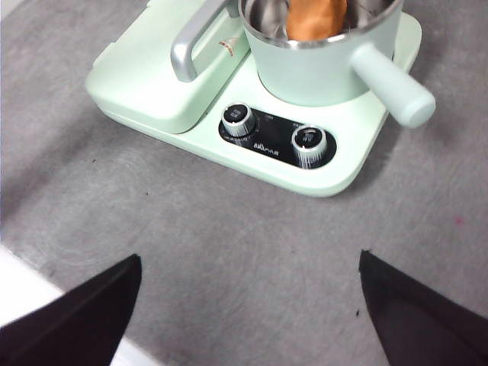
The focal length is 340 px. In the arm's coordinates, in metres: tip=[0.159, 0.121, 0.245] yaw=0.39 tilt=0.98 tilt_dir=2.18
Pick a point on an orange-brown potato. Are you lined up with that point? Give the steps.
Orange-brown potato: at (314, 19)
Spot straight below the gripper: (324, 349)
Offset right in the image ≈ 0.035 m (measured parallel to the ground, though from here the point appears left of the landing spot)
Offset up in the image ≈ 0.266 m
Image right, in the arm's axes = (cos(yaw), sin(yaw)) = (cos(0.39), sin(0.39)) = (0.925, 0.380)
Image up, in the arm's axes = (-sin(yaw), cos(yaw)) = (-0.380, 0.925)
Move = offset right × image right + offset up × image up = 0.035 × (0.925, 0.380) + 0.266 × (-0.380, 0.925) = (-0.069, 0.259) m
New position = tip + move = (0.159, 0.121) + (-0.069, 0.259) = (0.090, 0.380) m
Distance to move = √((-0.069)² + 0.259²) = 0.268 m
Lined up (within 0.02 m)? 0.268 ≥ 0.02, so no
